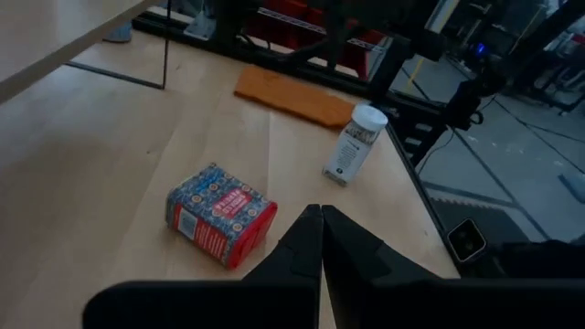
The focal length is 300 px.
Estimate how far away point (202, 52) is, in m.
0.593
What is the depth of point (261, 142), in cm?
43.3
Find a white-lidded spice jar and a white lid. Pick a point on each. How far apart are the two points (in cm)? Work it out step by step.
White-lidded spice jar: at (360, 132), depth ≈ 37.1 cm
White lid: at (368, 117), depth ≈ 36.0 cm
Difference across the image ≈ 1.9 cm
Depth difference = 37.1 − 36.0 = 1.1 cm
Distance = √(difference across the image² + depth difference²) = √(1.9² + 1.1²) = 2.2 cm
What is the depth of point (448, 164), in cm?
229.1
